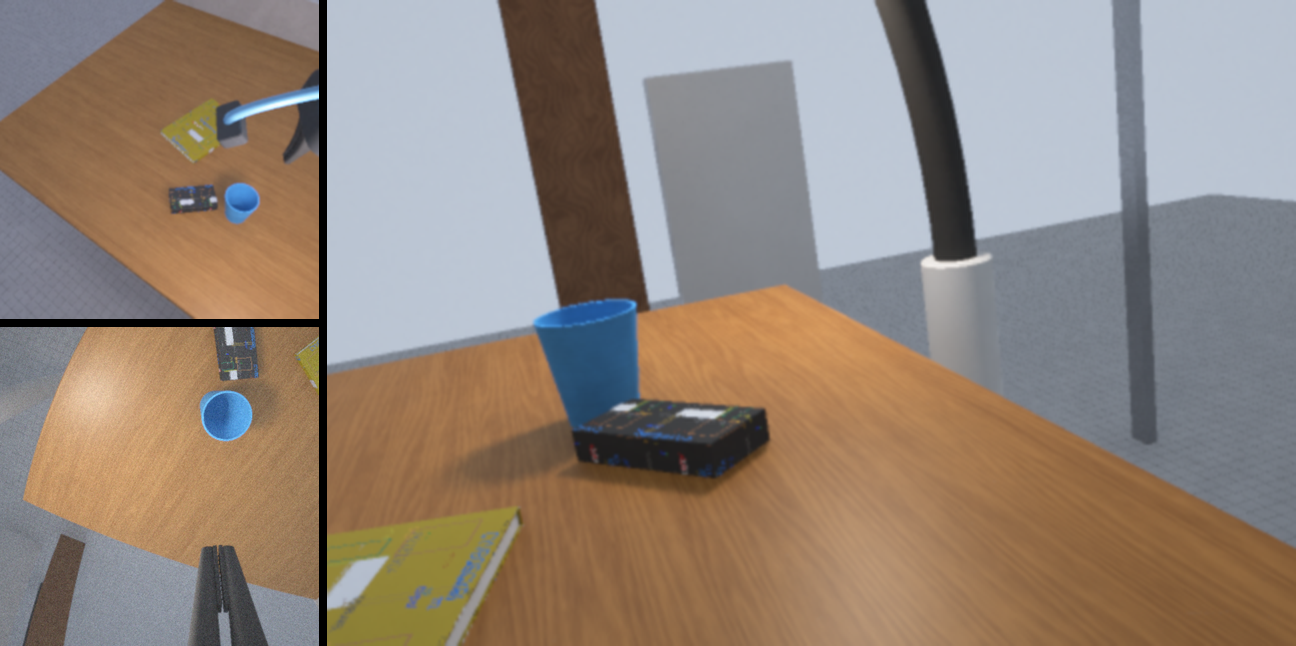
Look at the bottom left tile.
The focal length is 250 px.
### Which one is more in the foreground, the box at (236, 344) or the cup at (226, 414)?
box

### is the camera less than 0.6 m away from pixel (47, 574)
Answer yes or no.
no

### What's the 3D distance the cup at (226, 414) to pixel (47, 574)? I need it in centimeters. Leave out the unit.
131.1

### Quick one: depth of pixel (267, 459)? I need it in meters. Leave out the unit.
0.519

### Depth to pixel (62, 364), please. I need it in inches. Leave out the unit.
43.2

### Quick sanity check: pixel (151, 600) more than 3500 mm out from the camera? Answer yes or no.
no

